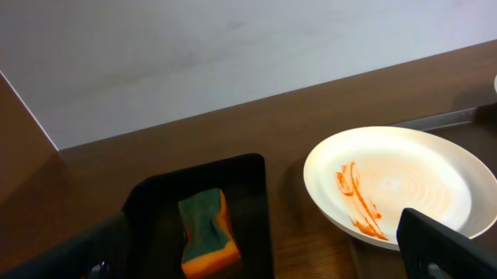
- fingertips to the brown tray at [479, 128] (millimeters): 389
- lateral correction for the sponge: left
- in-hand camera vertical offset from the gripper's centerline to the sponge (millimeters; positive means down): 157
